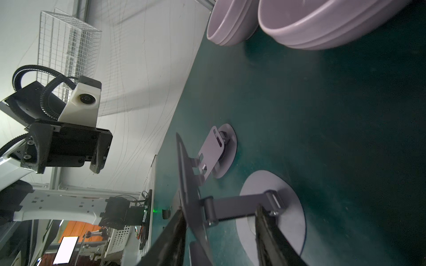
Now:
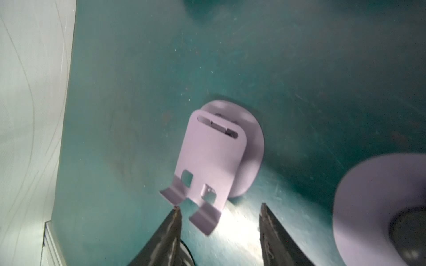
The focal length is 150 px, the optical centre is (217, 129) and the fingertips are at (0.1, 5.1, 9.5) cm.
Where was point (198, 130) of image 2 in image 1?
[211, 136]
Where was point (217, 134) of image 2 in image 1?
[216, 142]
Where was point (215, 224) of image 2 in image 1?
[201, 184]
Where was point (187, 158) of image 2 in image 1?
[204, 148]
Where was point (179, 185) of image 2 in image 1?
[198, 159]
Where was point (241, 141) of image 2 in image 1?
[221, 149]
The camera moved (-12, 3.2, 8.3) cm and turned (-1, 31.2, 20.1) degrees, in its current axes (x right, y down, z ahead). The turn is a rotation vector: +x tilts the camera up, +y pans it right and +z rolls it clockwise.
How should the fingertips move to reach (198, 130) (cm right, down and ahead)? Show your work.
Same point in image 1: (211, 136)
Lens distortion: small
Without the rotation = (211, 136) rotated by (1, -31.2, -20.1) degrees = (123, 153)
Disparity in x = 123 − 198 = -75 px
Pixels from centre = 123 − 217 = -94 px
Depth = (focal length × move right − pixels from centre × move ahead) ÷ disparity = (150 × (-12) − (-94) × 8.3) ÷ (-75) = (-1800 − (-780.2)) ÷ (-75) = -1019.8 ÷ (-75) = 13.6 cm
Right of the camera = (x − centre x) × depth ÷ focal length = (198 − 217) × 13.6 ÷ 150 = -1.7 cm
Down from the camera = (y − centre y) × depth ÷ focal length = (130 − 129) × 13.6 ÷ 150 = 0.1 cm
Offset = (right, down, depth) − fingertips = (-1.7, 0.1, 13.6) − (0.1, 5.1, 9.5) = (-1.8, -5.0, 4.1) cm
Is that point where the fingertips would close? no
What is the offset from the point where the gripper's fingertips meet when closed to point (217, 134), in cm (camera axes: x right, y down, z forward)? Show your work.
Same point in image 1: (216, 142)
Lens distortion: small
Without the rotation = (216, 142) rotated by (1, -31.2, -20.1) degrees = (132, 157)
Disparity in x = 132 − 217 = -85 px
Pixels from centre = 132 − 217 = -85 px
Depth = (focal length × move right − pixels from centre × move ahead) ÷ disparity = (150 × (-12) − (-85) × 8.3) ÷ (-85) = (-1800 − (-705.5)) ÷ (-85) = -1094.5 ÷ (-85) = 12.9 cm
Right of the camera = (x − centre x) × depth ÷ focal length = (217 − 217) × 12.9 ÷ 150 = 0.0 cm
Down from the camera = (y − centre y) × depth ÷ focal length = (134 − 129) × 12.9 ÷ 150 = 0.4 cm
Offset = (right, down, depth) − fingertips = (0.0, 0.4, 12.9) − (0.1, 5.1, 9.5) = (-0.1, -4.7, 3.4) cm
Is that point where the fingertips would close? no
